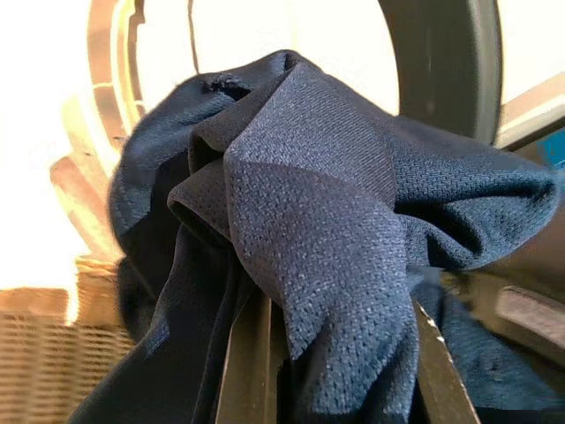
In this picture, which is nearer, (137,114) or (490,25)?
(490,25)

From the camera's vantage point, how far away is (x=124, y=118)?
281 mm

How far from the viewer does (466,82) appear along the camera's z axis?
0.654 feet

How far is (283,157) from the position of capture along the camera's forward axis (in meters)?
0.08

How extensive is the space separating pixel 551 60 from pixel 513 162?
0.645 ft

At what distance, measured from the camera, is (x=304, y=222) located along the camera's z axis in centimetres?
7.4

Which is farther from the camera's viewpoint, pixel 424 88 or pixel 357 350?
pixel 424 88

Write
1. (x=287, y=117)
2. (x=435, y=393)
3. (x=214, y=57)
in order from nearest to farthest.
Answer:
(x=435, y=393), (x=287, y=117), (x=214, y=57)

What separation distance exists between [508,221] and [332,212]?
0.06 metres

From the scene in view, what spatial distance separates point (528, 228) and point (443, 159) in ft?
0.11

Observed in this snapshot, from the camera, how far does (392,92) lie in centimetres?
22.5

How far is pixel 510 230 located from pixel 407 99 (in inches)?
5.85

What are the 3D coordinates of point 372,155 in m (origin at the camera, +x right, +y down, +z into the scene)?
(0.024, -0.015, 0.090)

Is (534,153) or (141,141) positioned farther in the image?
(534,153)

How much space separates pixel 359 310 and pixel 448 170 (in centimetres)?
5.0

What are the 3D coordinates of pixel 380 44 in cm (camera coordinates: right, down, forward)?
(6.4, -10.7, 21.6)

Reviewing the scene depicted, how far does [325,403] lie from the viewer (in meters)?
0.06

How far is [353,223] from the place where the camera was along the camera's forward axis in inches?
2.92

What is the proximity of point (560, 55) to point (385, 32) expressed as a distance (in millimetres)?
123

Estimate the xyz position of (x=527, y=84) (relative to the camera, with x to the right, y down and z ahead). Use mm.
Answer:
(174, -92, 240)

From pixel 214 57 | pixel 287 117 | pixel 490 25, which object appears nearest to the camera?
pixel 287 117

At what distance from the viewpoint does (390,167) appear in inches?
3.59

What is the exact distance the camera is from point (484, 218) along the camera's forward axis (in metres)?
0.10
